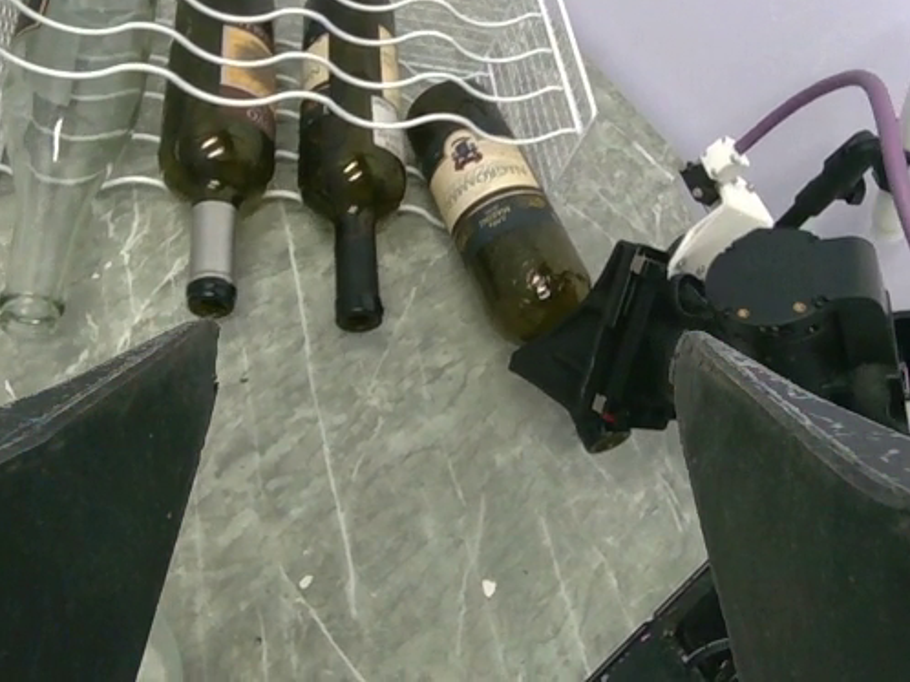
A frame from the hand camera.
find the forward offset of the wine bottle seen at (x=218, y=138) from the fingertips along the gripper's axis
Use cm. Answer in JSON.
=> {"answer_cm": 28.7}
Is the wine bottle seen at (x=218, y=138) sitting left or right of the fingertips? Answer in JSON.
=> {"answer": "left"}
